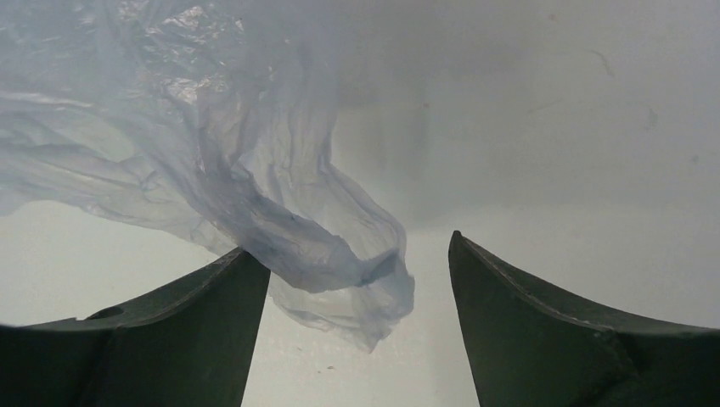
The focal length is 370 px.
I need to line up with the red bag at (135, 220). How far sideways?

No red bag in this image.

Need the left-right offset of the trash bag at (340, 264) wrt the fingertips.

0.8 cm to the left.

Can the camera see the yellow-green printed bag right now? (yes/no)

No.

